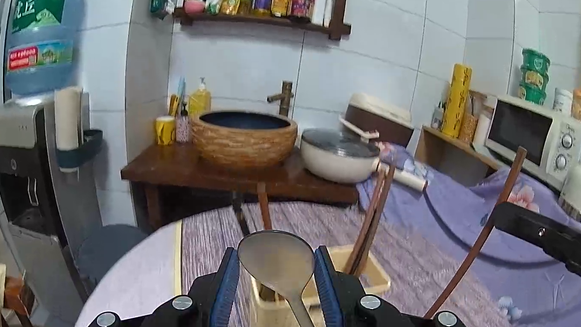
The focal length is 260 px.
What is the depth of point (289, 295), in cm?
11.2
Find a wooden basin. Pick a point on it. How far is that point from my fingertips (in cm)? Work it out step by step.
Where the fingertips would meet: at (277, 254), depth ≈ 13.1 cm
Wooden basin: at (239, 140), depth ≈ 76.6 cm
Forward = object depth − fingertip depth = 76.6 − 13.1 = 63.5 cm
Right of the fingertips ≈ -11.5 cm
Down from the fingertips ≈ -17.0 cm
Straight-line distance = √(forward² + right² + down²) = √(63.5² + (-11.5)² + (-17.0)²) = 66.7 cm
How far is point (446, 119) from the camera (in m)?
1.049
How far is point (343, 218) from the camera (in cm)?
65.8
